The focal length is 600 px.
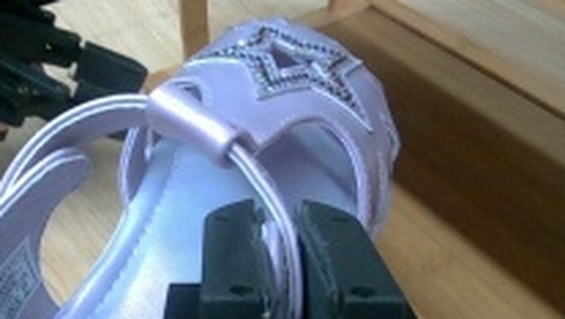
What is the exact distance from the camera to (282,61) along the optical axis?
6.01 inches

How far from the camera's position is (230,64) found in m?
0.149

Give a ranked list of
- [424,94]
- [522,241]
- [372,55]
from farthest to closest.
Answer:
[372,55]
[424,94]
[522,241]

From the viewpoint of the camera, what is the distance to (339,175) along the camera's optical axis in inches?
6.14

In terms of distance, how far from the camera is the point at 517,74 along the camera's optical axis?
1.472 ft

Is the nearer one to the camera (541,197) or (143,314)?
(143,314)

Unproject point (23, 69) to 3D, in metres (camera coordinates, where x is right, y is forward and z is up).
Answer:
(-0.129, 0.289, 0.045)

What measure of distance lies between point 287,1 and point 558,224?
304mm

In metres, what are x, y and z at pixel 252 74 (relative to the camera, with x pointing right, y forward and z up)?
(-0.008, 0.145, 0.020)

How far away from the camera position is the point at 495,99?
1.419 ft

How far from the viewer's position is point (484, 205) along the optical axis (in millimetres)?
357

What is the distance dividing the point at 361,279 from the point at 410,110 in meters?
0.351

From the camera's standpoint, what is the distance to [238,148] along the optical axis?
0.117 meters

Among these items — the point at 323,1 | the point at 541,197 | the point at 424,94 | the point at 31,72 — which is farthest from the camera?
the point at 323,1

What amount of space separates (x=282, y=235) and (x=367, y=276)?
0.076 ft

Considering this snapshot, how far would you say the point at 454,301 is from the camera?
307 mm

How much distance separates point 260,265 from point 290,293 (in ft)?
0.035

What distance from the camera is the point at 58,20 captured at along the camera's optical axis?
522 mm

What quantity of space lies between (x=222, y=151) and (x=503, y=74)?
374 millimetres

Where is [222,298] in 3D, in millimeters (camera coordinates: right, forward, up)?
(-8, 76, -18)

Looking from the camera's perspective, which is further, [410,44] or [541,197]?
[410,44]

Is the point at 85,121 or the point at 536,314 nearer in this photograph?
the point at 85,121
